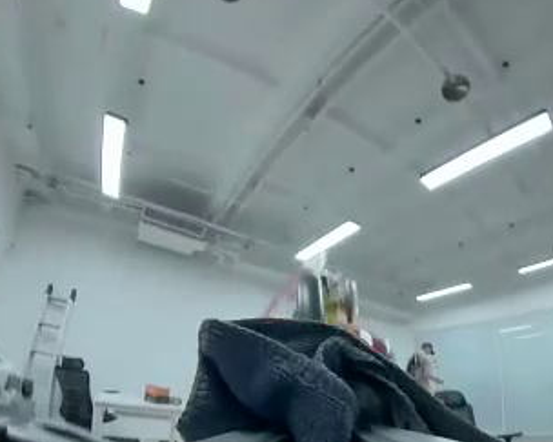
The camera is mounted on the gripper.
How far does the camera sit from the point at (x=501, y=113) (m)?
2.42
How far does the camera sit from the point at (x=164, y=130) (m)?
3.12
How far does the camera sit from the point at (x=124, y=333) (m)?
3.60
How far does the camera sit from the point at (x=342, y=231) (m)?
3.31
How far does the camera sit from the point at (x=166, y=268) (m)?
4.33
